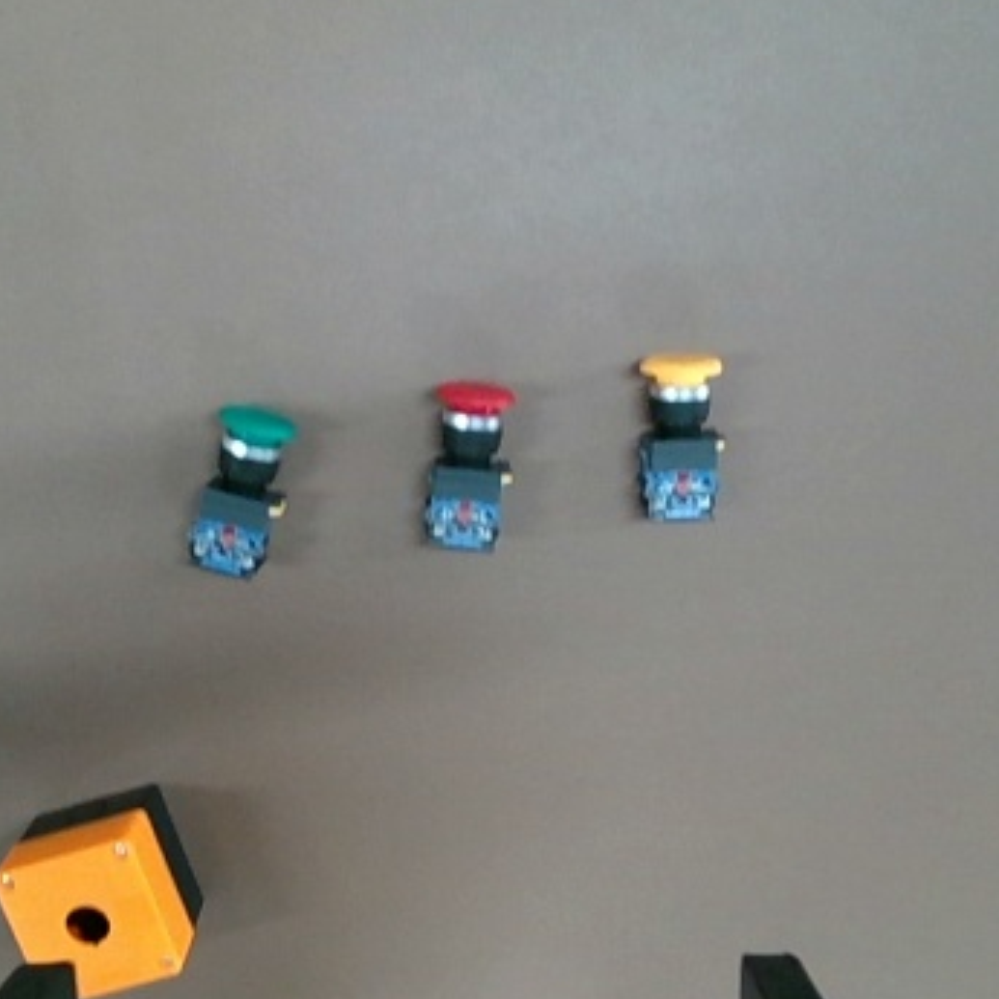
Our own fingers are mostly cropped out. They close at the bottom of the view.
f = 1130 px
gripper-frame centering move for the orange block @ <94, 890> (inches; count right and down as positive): -6.9, 5.5
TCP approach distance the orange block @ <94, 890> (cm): 36.6
